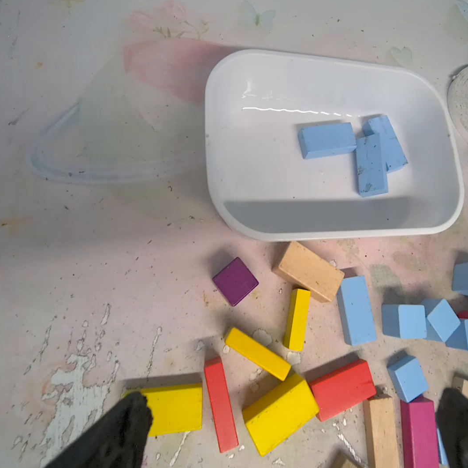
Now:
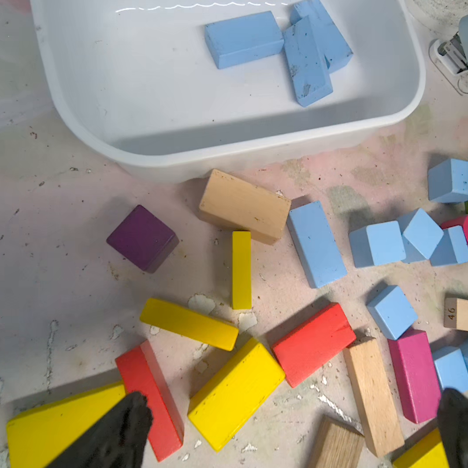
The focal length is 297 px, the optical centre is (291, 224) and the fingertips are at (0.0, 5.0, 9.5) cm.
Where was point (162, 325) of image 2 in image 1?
[239, 350]
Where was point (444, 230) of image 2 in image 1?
[461, 320]
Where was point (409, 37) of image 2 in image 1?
[454, 167]
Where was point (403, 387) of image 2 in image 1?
[408, 444]
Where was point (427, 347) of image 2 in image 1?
[432, 415]
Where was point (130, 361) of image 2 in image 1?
[213, 371]
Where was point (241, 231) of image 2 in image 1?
[304, 289]
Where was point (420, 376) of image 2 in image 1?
[423, 437]
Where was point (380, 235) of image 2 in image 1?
[408, 314]
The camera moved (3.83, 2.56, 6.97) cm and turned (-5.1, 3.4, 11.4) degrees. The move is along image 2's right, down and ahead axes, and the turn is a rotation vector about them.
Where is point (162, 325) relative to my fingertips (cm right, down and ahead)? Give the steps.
In image 1: (239, 350)
Lens distortion: small
Without the rotation = (239, 350) rotated by (5.1, -3.4, -11.4) degrees = (246, 330)
Disparity in x = 246 - 162 = 84 px
Pixels from centre = 246 - 291 = -45 px
Depth = (focal length * move right - pixels from centre * move ahead) / disparity = (297 * 3.83 - (-45) * 6.97) / 84 = (1137.51 - (-313.65)) / 84 = 1451.16 / 84 = 17.3 cm
Right of the camera ≈ -7.5 cm
Down from the camera ≈ 5.5 cm
Offset = (right, down, depth) - fingertips = (-7.5, 5.5, 17.3) - (0.0, 5.0, 9.5) = (-7.5, 0.5, 7.8) cm
If I closed now, would that point be between the fingertips? no
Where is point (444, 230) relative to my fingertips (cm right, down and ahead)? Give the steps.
In image 1: (461, 320)
Lens distortion: small, but non-square pixels can throw off triangulation
Depth ≈ 25.0 cm
Right of the camera = (x - centre x) * depth / focal length = (444 - 291) * 25.0 / 297 = 12.9 cm
Down from the camera = (y - centre y) * depth / focal length = (230 - 224) * 25.0 / 297 = 0.5 cm
Offset = (right, down, depth) - fingertips = (12.9, 0.5, 25.0) - (0.0, 5.0, 9.5) = (12.9, -4.5, 15.5) cm
If I closed now, would that point be between the fingertips? no
